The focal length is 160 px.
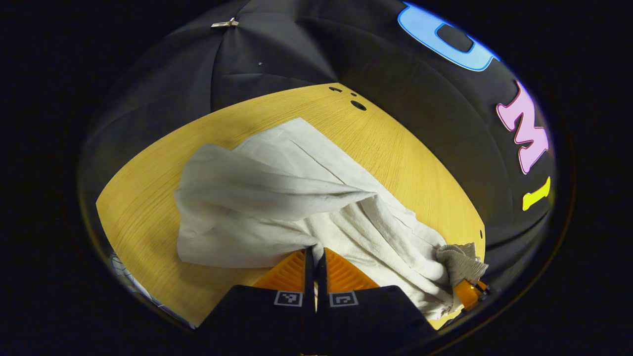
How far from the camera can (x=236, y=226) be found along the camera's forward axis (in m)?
0.122

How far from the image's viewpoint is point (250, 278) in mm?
104

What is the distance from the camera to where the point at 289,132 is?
0.695ft

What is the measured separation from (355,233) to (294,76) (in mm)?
564

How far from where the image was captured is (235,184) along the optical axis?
0.442ft

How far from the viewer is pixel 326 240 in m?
0.142

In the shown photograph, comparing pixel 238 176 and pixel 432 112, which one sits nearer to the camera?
pixel 238 176

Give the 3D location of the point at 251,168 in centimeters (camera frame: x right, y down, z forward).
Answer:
(-6.5, -1.4, 15.0)

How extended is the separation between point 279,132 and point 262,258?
17.5 cm

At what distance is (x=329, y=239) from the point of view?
0.144 meters

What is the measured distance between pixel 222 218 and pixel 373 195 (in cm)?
16.8

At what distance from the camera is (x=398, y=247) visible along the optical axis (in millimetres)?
158

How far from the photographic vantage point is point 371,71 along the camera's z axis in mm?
368

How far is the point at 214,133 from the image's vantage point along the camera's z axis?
0.522 ft

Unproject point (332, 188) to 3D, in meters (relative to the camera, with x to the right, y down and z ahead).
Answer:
(0.019, 0.009, 0.177)

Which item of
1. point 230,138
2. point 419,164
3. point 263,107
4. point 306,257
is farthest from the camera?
point 419,164

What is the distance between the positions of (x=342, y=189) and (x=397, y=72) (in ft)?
1.510

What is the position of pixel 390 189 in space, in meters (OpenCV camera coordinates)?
(0.120, 0.016, 0.233)

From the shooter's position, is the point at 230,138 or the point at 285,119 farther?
the point at 285,119

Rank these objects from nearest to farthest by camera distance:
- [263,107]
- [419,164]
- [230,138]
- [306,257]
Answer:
[306,257] < [230,138] < [263,107] < [419,164]

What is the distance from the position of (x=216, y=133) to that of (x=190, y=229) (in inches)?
5.16

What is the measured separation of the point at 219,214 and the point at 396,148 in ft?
1.209

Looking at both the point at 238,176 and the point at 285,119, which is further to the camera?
the point at 285,119
